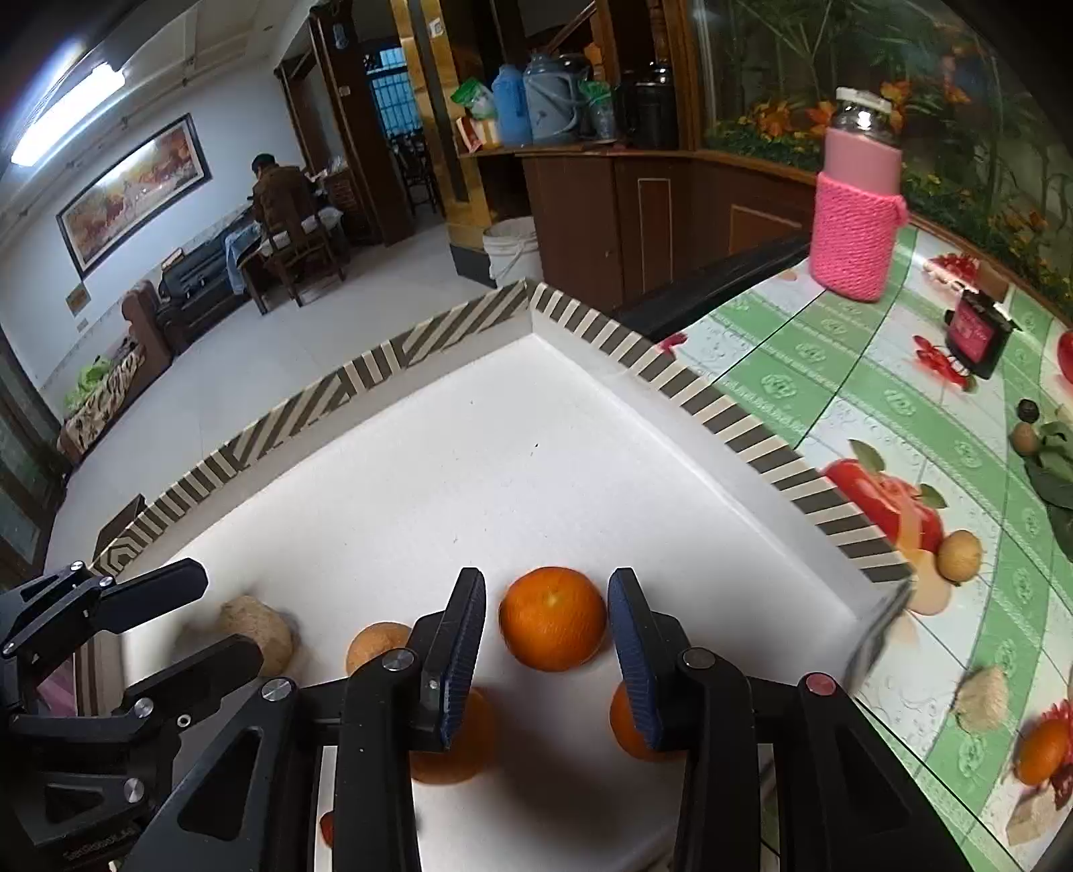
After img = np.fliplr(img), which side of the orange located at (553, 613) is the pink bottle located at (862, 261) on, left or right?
Left
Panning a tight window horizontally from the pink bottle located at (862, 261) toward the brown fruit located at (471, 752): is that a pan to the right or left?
Left
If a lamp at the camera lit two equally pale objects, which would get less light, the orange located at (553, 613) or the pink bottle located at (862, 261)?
The pink bottle
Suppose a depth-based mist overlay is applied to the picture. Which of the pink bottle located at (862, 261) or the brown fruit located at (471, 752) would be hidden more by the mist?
The pink bottle
